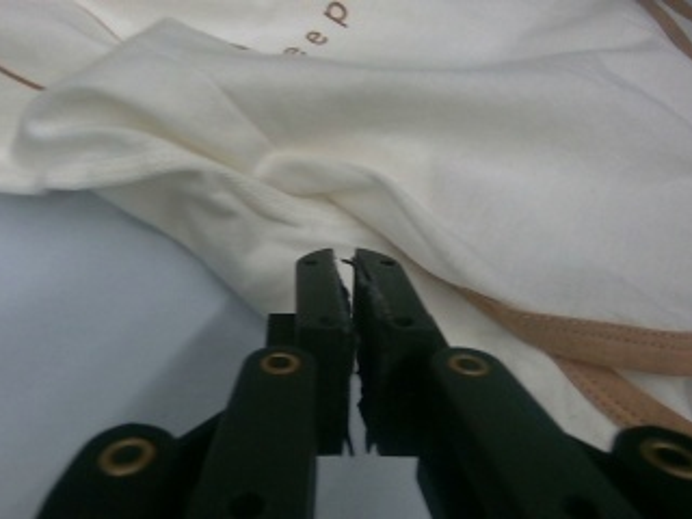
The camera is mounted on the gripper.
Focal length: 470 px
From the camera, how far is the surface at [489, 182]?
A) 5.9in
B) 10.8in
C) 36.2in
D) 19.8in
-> A
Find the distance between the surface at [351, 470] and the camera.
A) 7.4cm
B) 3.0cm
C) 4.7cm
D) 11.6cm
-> D
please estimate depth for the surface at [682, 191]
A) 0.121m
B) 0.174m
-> B
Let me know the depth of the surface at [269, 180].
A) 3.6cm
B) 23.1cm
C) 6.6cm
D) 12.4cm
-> D
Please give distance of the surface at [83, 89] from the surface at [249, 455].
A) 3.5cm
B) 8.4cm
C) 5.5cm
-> B
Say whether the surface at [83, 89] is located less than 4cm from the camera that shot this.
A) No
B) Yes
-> A
